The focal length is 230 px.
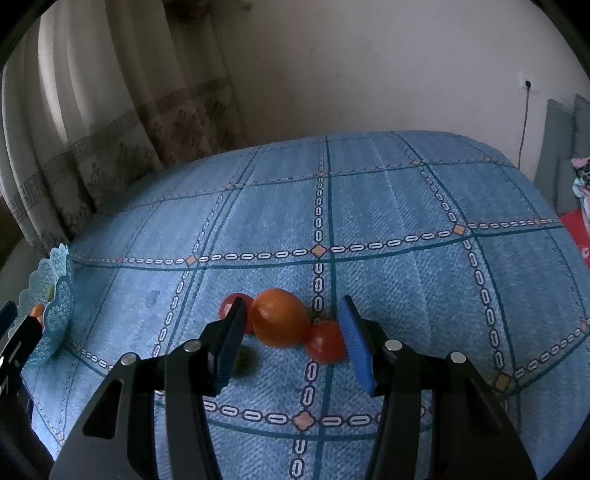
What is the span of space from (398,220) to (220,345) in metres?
0.176

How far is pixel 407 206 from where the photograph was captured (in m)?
0.198

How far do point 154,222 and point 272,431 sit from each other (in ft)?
0.964

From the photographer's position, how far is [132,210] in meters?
0.328

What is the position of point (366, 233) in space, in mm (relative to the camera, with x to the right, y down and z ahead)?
(64, -9, 190)

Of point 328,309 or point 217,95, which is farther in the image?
point 217,95

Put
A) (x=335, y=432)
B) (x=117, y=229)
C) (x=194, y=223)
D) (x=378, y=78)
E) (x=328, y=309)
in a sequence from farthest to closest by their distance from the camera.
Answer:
1. (x=378, y=78)
2. (x=117, y=229)
3. (x=194, y=223)
4. (x=328, y=309)
5. (x=335, y=432)

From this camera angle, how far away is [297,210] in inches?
9.13

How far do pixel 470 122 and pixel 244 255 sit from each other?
3.901 feet

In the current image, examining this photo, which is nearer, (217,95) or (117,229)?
(117,229)

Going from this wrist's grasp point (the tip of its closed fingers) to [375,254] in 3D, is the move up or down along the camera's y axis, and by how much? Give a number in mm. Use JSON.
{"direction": "up", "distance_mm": 28}

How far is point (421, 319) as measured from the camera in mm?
126

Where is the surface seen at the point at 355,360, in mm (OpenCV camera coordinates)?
(25, 47, 81)

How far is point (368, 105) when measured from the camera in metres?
0.830

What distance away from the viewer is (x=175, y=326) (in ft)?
0.535

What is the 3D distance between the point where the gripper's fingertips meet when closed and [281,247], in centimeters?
8.0

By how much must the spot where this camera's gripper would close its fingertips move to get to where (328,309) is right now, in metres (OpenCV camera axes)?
(0.024, 0.008, 0.022)

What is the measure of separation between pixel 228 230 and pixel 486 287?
24.2cm

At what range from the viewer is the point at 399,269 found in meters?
0.157

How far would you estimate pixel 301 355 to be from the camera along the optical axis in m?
0.132

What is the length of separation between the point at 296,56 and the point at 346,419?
1.094m

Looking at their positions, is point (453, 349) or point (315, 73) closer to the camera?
point (453, 349)

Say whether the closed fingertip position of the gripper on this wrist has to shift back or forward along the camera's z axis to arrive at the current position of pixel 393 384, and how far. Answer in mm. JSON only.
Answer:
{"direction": "back", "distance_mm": 74}

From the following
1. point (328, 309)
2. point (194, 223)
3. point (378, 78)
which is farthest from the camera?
point (378, 78)

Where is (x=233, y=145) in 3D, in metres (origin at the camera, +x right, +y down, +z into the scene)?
(-0.291, -0.483, 1.013)

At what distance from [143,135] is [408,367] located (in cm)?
68.9

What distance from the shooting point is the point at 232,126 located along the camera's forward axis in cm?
95.4
